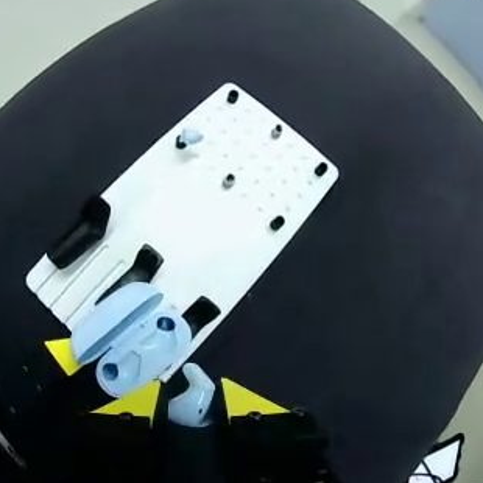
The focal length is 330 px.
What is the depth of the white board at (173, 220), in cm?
30.9
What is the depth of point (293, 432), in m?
0.089
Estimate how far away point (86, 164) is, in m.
0.300
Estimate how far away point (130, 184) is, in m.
0.297
